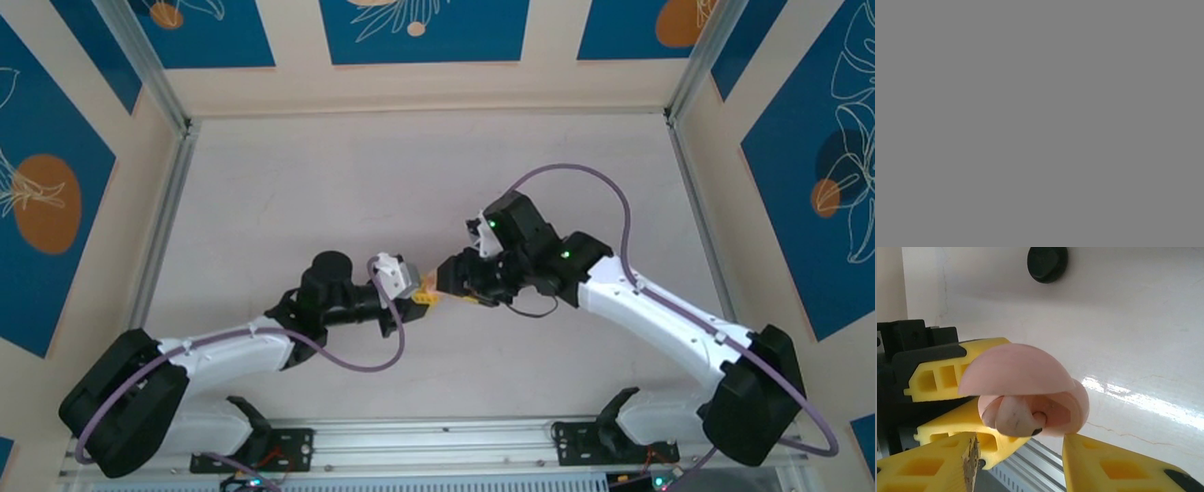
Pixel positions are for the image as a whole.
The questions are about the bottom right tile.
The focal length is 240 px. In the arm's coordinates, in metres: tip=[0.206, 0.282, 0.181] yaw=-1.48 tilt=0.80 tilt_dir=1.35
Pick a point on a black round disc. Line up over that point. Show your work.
Black round disc: pixel (1047, 258)
Going straight down, the gripper lands at: (1035, 434)
Gap right in the picture ≈ -0.106 m (measured in the arm's xy plane; from this camera angle, the point appears right of the landing spot)
Gap up in the picture ≈ 0.099 m
Picture right, in the arm's axes = (cos(yaw), sin(yaw)) = (cos(-1.48), sin(-1.48)) = (0.091, -0.996)
Picture up, in the arm's axes = (-sin(yaw), cos(yaw)) = (0.996, 0.091)
Move = gap right × picture right + gap up × picture up = -0.106 × (0.091, -0.996) + 0.099 × (0.996, 0.091) = (0.089, 0.115) m
New position = tip + move = (0.206, 0.282) + (0.089, 0.115) = (0.295, 0.397) m
Distance to move = √(0.089² + 0.115²) = 0.145 m
Lined up already (within 0.02 m)? 0.145 ≥ 0.02, so no
